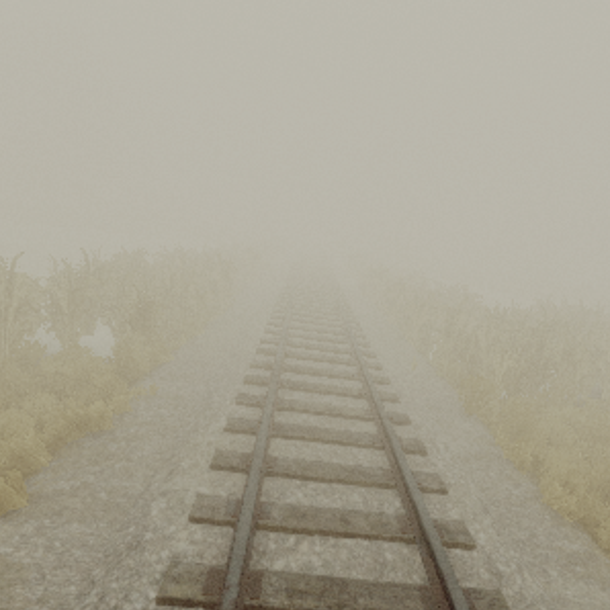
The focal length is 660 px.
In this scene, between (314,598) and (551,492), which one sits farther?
(551,492)

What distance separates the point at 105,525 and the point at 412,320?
13.6m

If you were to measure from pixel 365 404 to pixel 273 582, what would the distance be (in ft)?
18.5

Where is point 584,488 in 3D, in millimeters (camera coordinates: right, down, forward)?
(3616, 2385, 7876)

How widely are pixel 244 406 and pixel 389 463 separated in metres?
2.59

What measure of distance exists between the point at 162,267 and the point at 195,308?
4.02m

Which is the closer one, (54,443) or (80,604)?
(80,604)

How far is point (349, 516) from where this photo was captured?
18.8 ft

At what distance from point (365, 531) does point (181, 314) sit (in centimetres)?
1184

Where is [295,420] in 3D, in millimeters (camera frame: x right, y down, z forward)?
(-89, 1597, 8693)

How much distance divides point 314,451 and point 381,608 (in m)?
3.31

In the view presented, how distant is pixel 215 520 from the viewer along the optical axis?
542cm

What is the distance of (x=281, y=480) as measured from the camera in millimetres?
6579

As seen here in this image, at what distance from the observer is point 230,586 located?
4.10 meters

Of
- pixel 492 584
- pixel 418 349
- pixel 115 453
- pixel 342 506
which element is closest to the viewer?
pixel 492 584

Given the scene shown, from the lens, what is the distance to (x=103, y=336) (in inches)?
645

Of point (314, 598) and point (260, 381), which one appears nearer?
point (314, 598)

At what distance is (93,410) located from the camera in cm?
801

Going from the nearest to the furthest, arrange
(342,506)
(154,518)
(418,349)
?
(154,518)
(342,506)
(418,349)
